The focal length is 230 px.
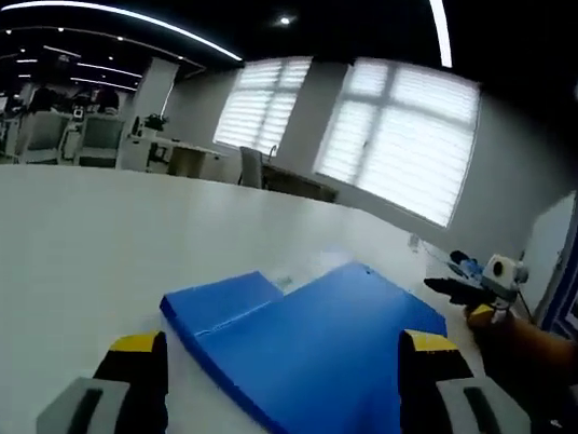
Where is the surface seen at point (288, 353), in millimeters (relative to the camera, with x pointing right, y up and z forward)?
(0, -90, 132)

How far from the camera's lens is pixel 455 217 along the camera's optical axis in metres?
1.847

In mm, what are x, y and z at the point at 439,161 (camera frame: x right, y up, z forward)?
(1561, 597, 1947)

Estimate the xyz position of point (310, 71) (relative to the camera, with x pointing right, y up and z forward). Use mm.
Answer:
(315, 2139, 2859)

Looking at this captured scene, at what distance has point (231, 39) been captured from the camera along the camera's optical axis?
10.242ft

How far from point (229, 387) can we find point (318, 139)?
2.922 meters

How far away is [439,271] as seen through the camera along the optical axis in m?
0.664

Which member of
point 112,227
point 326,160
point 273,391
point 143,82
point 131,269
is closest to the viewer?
point 273,391

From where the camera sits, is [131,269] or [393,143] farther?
[393,143]

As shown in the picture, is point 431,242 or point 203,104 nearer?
point 431,242

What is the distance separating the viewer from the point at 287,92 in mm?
3139

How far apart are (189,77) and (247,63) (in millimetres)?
2555

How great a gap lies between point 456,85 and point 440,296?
2666 millimetres

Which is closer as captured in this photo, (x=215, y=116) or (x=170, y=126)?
(x=215, y=116)

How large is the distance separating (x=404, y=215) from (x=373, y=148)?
822 millimetres

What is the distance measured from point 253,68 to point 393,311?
455.2 cm

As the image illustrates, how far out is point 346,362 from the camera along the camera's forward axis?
139 mm

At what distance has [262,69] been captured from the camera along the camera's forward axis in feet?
11.466

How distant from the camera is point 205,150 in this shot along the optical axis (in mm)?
2957

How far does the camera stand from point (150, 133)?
2491 mm

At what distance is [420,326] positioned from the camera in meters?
0.219

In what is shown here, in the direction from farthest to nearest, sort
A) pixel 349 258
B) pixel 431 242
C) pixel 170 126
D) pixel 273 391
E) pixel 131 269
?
pixel 170 126
pixel 431 242
pixel 349 258
pixel 131 269
pixel 273 391

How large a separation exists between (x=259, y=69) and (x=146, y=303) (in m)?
4.414
